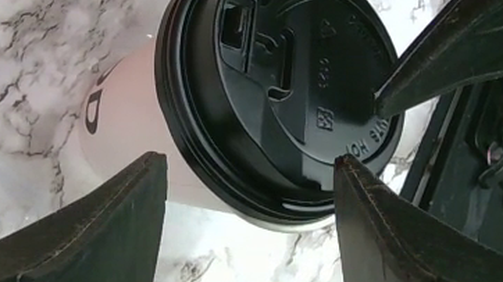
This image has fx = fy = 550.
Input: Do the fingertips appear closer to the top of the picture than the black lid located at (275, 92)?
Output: no
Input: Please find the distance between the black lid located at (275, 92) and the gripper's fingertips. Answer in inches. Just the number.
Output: 0.9
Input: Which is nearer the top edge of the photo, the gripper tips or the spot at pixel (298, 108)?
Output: the spot at pixel (298, 108)
